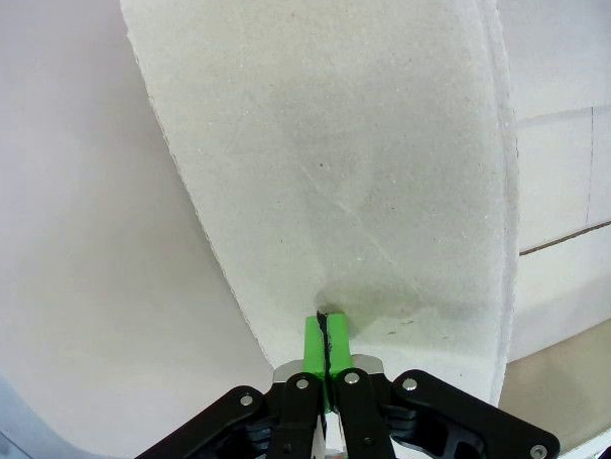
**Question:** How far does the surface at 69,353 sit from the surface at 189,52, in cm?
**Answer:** ~29.8 centimetres

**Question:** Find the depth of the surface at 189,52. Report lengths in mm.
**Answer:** ~100 millimetres

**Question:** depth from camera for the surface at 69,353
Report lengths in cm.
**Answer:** ~27.0 centimetres

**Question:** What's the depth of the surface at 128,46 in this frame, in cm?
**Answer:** ~15.9 centimetres

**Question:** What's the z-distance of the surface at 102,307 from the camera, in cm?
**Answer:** ~24.2 centimetres

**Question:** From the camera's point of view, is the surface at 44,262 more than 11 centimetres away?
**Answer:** Yes

